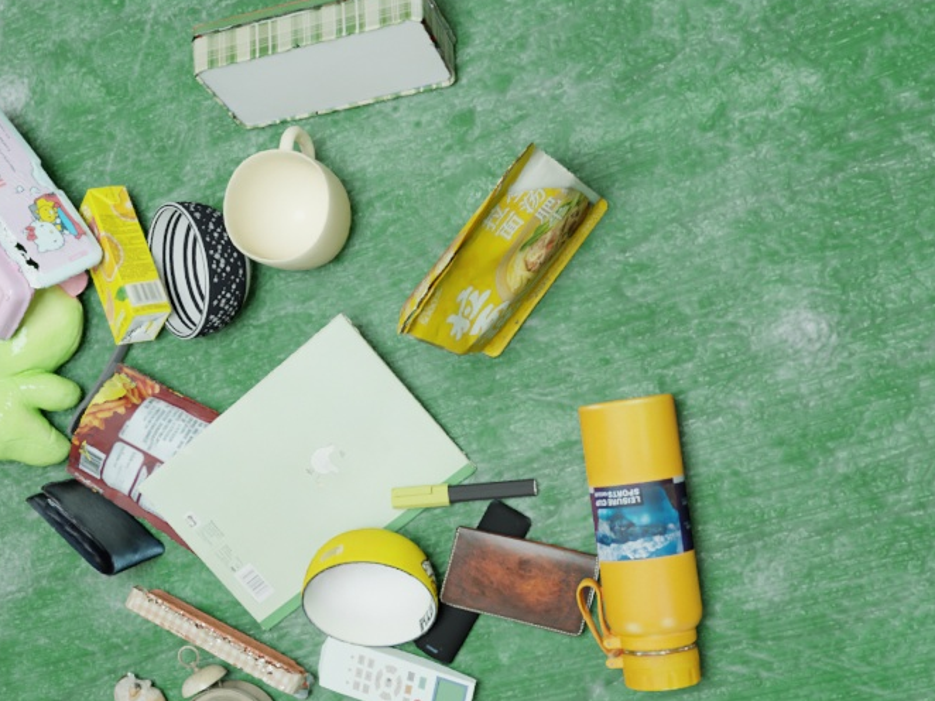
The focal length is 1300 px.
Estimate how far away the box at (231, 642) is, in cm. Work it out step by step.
Opposite edges: (130, 592), (309, 687)
Actual span parallel to the image plane ≈ 18.6 cm
Span in the image = sqrt((309 - 130)^2 + (687 - 592)^2) = 203 px
Distance from the camera = focal length * actual span / span in the image = 1300 * 18.6 / 203 = 119.1 cm
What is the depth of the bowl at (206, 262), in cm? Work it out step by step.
Opposite edges: (195, 202), (195, 338)
Actual span parallel to the image plane ≈ 12.2 cm
Span in the image = 338 - 202 = 136 px
Distance from the camera = focal length * actual span / span in the image = 1300 * 12.2 / 136 = 116.6 cm
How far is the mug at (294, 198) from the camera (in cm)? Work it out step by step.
Opposite edges: (247, 158), (324, 265)
Actual span parallel to the image plane ≈ 11.4 cm
Span in the image = sqrt((324 - 247)^2 + (265 - 158)^2) = 132 px
Distance from the camera = focal length * actual span / span in the image = 1300 * 11.4 / 132 = 112.3 cm
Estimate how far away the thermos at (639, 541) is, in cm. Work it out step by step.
Opposite edges: (613, 401), (652, 691)
Actual span parallel to the image plane ≈ 23.7 cm
Span in the image = sqrt((652 - 613)^2 + (691 - 401)^2) = 293 px
Distance from the camera = focal length * actual span / span in the image = 1300 * 23.7 / 293 = 105.2 cm
